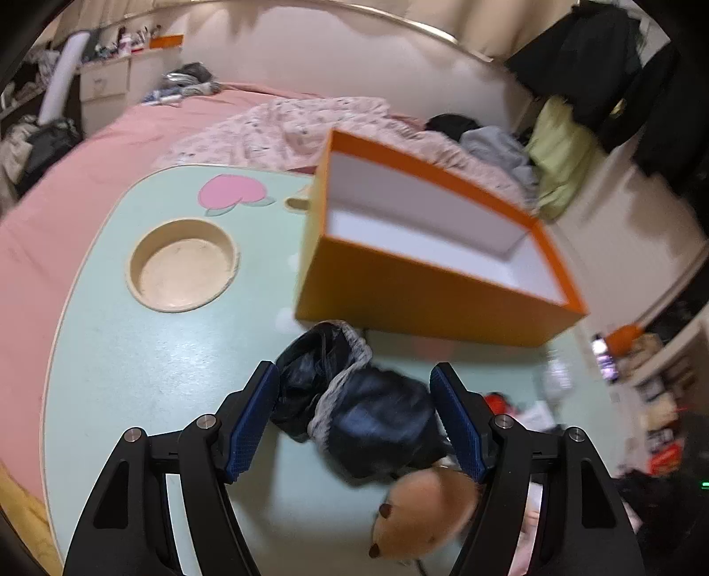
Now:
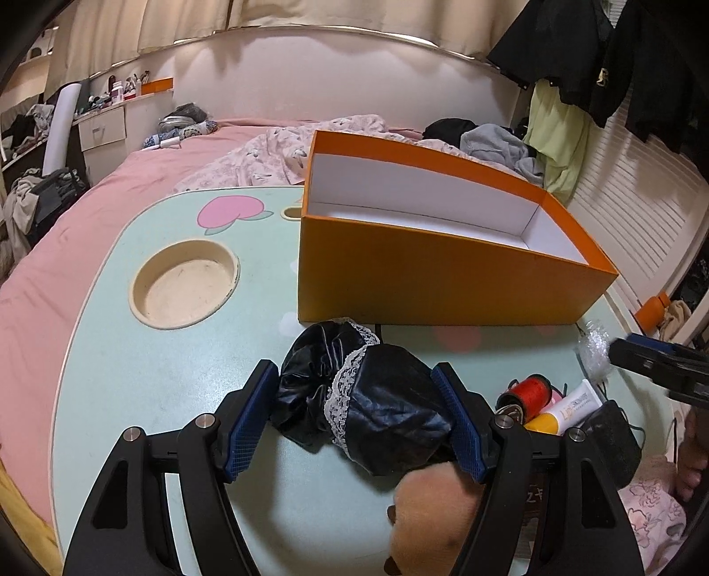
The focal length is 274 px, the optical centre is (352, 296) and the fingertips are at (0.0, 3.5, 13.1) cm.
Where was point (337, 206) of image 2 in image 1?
[339, 203]
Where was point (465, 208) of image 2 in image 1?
[458, 223]
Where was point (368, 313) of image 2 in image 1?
[359, 319]
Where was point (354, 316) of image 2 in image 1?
[346, 320]
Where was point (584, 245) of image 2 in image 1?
[561, 280]
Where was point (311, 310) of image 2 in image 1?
[308, 311]
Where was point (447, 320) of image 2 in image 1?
[427, 333]
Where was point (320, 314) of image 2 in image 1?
[315, 315]
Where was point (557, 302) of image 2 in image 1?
[527, 332]
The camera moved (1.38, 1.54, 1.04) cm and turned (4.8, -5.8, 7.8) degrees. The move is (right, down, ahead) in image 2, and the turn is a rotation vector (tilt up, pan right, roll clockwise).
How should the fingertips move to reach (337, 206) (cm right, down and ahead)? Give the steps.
In image 1: (339, 203)
Lens distortion: small
With the camera's turn undone = (339, 203) rotated by (-4.8, 5.8, -7.8) degrees = (356, 229)
Parallax in y = 229 - 206 = 23 px
Pixels from centre = 229 - 296 = -67 px
Depth = (focal length * move down - pixels from centre * move ahead) / parallax = (274 * 1.54 - (-67) * 1.04) / 23 = (421.96 - (-69.68)) / 23 = 491.64 / 23 = 21.4 cm
Right of the camera ~ -1.2 cm
Down from the camera ~ -7.3 cm
Offset = (right, down, depth) - fingertips = (-1.2, -7.3, 21.4) - (0.0, 3.5, 13.1) = (-1.2, -10.8, 8.3) cm
Between the fingers? no
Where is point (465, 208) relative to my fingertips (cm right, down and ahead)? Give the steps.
In image 1: (458, 223)
Lens distortion: large, but it has little effect on this depth
With the camera's turn undone = (458, 223) rotated by (-4.8, 5.8, -7.8) degrees = (479, 229)
Parallax in y = 229 - 208 = 21 px
Pixels from centre = 229 - 296 = -67 px
Depth = (focal length * move down - pixels from centre * move ahead) / parallax = (274 * 1.54 - (-67) * 1.04) / 21 = (421.96 - (-69.68)) / 21 = 491.64 / 21 = 23.4 cm
Right of the camera ~ 10.6 cm
Down from the camera ~ -8.4 cm
Offset = (right, down, depth) - fingertips = (10.6, -8.4, 23.4) - (0.0, 3.5, 13.1) = (10.6, -11.9, 10.3) cm
Between the fingers? no
